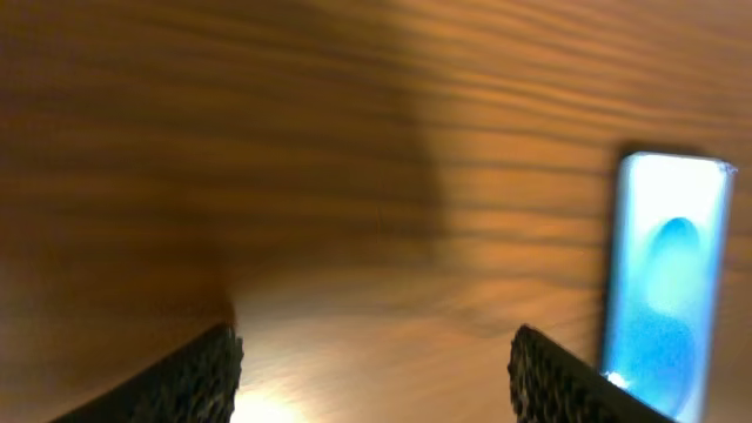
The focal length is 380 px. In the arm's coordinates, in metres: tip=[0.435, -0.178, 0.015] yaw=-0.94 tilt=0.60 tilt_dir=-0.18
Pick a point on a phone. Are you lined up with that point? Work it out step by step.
Phone: at (672, 186)
Going straight down, the gripper lands at: (342, 319)
Gap right in the image ≈ 0.157 m
Gap up in the image ≈ 0.042 m
Image right, in the arm's axes = (cos(yaw), sin(yaw)) = (cos(-0.94), sin(-0.94)) = (0.590, -0.808)
Image up, in the arm's axes = (-sin(yaw), cos(yaw)) = (0.808, 0.590)
Move = gap right * image right + gap up * image up = 0.157 * (0.590, -0.808) + 0.042 * (0.808, 0.590) = (0.127, -0.102) m
New position = tip + move = (0.435, -0.178) + (0.127, -0.102) = (0.562, -0.280) m
Length of the move = sqrt(0.127^2 + (-0.102)^2) = 0.163 m
Lined up (within 0.02 m)? 0.163 >= 0.02, so no
